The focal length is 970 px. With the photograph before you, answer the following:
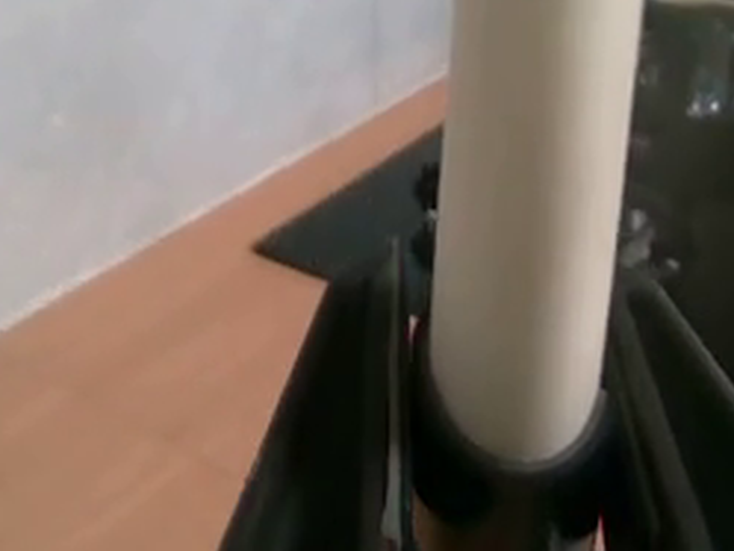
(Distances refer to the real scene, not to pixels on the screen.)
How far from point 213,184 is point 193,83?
0.300ft

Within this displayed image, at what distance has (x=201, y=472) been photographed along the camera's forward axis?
0.54 metres

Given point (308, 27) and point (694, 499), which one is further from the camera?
point (308, 27)

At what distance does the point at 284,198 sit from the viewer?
0.82 metres

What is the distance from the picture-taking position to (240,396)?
0.61 meters

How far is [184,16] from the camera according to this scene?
71.7 centimetres

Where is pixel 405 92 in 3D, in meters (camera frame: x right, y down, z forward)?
(0.040, -0.184, 0.979)

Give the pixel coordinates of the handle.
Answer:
[535,110]

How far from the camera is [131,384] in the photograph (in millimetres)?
610

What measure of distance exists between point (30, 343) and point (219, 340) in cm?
12.2

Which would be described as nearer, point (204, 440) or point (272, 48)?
point (204, 440)

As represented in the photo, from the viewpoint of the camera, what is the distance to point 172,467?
0.55 metres

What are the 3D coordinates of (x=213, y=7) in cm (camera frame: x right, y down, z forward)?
(-11.4, -20.1, 73.8)

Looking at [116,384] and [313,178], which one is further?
[313,178]

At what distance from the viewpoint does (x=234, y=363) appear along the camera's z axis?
63.5cm

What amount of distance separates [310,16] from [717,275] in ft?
1.30

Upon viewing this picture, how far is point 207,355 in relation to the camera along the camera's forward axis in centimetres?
64.4

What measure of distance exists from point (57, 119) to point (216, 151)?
0.17 m
